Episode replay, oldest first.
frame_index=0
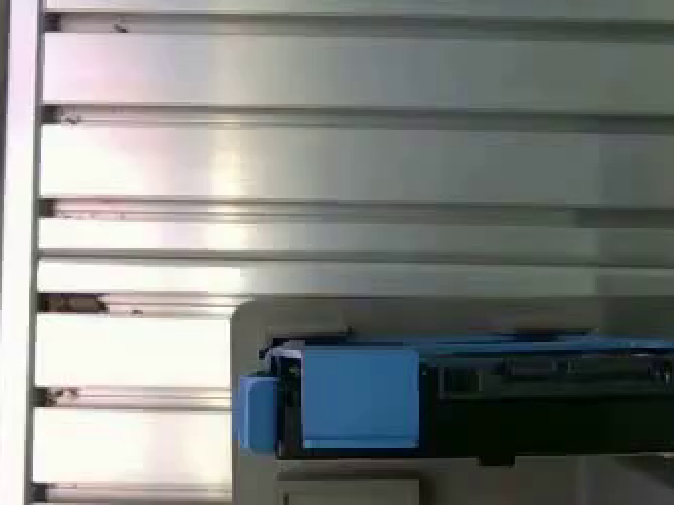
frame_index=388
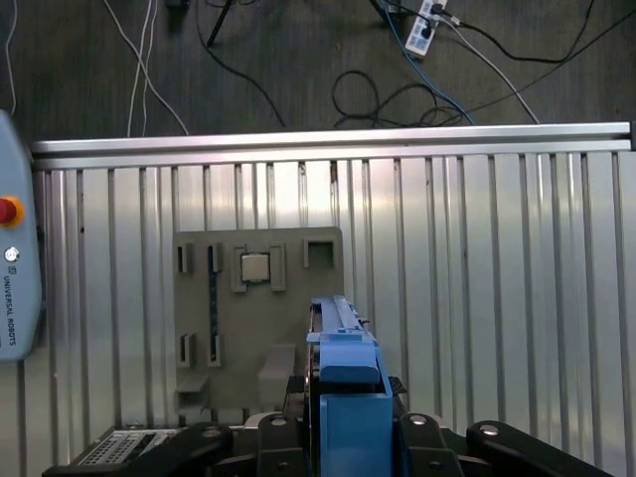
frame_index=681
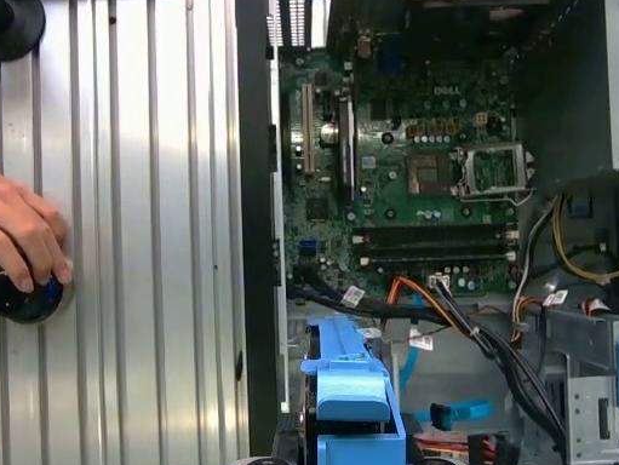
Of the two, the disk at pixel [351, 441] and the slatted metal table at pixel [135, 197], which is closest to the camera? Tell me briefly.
That would be the disk.

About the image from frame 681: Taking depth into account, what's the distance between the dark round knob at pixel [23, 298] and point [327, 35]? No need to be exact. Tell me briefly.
Looks like 37 centimetres.

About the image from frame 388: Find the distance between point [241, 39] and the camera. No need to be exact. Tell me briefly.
Close to 135 centimetres.

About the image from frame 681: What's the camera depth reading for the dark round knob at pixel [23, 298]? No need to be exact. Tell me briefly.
43 centimetres, roughly.

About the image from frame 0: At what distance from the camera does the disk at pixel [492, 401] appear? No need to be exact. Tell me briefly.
Close to 18 centimetres.

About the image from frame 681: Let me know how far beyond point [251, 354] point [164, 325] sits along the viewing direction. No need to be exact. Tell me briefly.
Depth difference is 18 centimetres.

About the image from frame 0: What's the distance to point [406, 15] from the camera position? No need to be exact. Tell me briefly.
35 centimetres or so.

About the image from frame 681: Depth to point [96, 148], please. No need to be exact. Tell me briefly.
Somewhere near 49 centimetres.

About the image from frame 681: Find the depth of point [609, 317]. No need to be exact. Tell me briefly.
The depth is 34 centimetres.

